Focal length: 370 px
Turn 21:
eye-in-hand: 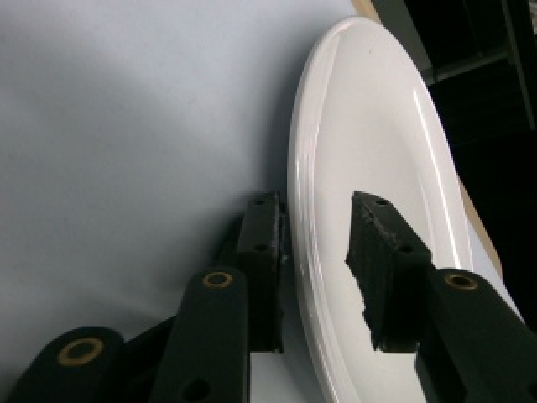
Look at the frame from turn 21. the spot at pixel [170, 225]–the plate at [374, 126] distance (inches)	5.0
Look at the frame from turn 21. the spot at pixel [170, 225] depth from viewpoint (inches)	3.6
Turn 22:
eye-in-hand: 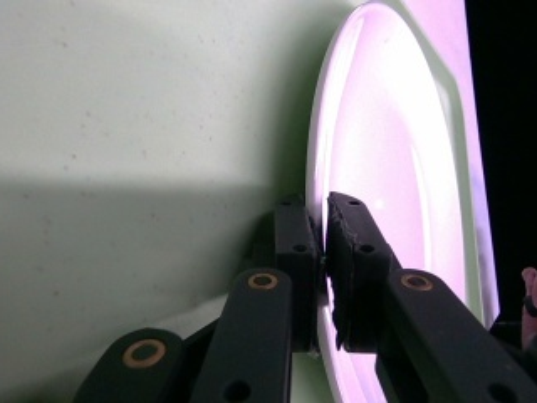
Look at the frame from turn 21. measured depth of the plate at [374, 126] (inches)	7.1
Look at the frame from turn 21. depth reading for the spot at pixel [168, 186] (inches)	3.7
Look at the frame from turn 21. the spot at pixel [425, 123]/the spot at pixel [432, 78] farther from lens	spot at pixel [432, 78]
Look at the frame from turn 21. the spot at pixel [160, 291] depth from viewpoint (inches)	3.5
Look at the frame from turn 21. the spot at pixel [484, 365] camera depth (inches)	1.9
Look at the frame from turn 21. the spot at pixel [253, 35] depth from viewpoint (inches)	5.0
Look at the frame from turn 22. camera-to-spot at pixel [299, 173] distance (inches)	5.2
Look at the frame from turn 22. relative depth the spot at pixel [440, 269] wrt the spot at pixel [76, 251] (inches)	7.1
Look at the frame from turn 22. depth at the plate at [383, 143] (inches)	7.6
